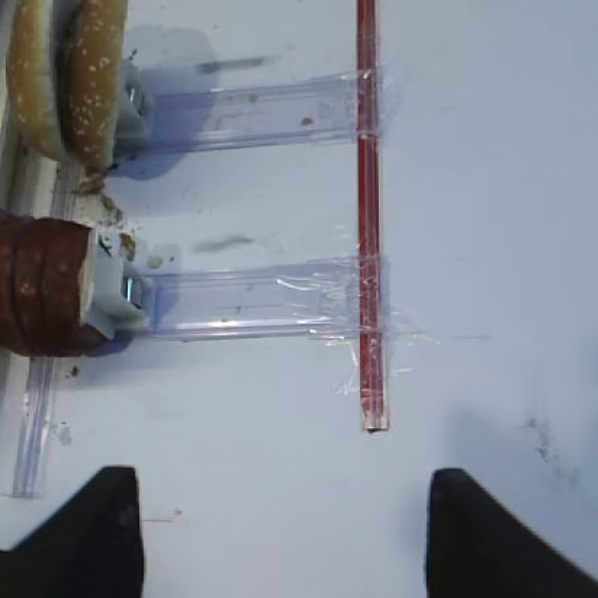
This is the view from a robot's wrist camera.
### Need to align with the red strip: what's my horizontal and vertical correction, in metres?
That's 0.046 metres right and 0.078 metres up.

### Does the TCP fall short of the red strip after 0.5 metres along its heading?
No.

